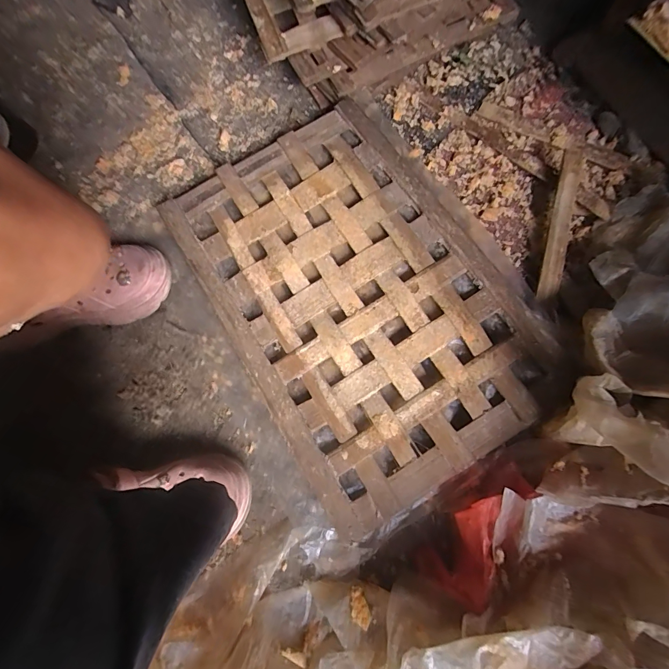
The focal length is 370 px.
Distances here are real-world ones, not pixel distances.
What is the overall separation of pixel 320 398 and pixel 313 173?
0.343m

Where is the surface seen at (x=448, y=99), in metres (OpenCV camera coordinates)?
(0.194, -0.403, 0.634)

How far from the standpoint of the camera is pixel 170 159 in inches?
25.69

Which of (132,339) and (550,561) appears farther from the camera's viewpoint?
(132,339)

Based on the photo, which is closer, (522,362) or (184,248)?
(522,362)

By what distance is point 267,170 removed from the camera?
1.905 feet

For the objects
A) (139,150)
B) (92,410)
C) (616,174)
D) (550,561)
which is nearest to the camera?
(550,561)

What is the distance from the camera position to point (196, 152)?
652 millimetres

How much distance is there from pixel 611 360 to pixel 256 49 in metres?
0.798

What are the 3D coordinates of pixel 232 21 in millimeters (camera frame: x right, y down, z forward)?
(-208, -638, 766)

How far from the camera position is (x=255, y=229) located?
55.7 cm

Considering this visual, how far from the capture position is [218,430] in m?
0.507

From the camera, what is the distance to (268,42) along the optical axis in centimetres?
59.5

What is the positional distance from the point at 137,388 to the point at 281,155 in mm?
409

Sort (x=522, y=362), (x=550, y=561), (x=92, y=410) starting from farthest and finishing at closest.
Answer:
(x=92, y=410) → (x=522, y=362) → (x=550, y=561)

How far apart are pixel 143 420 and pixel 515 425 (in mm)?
489

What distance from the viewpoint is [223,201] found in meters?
0.580

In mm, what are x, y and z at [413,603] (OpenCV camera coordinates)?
(86, 295, 405)

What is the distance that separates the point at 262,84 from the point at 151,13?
34.4cm

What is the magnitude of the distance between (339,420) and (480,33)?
73.2 cm

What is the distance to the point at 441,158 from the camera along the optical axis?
59.9 centimetres

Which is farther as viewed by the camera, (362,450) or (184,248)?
(184,248)

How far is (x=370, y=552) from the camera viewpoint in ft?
1.449
